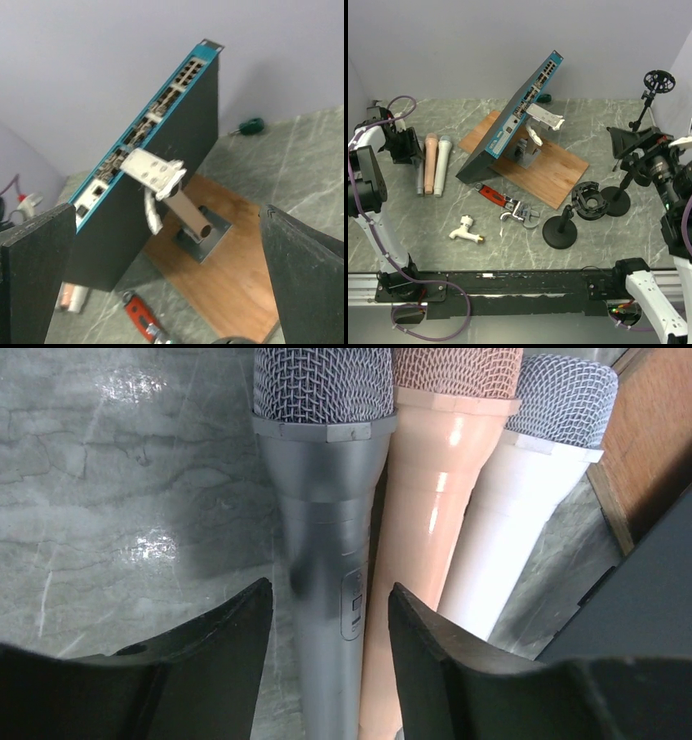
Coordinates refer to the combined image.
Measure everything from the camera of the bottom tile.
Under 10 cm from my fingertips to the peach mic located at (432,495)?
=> Yes.
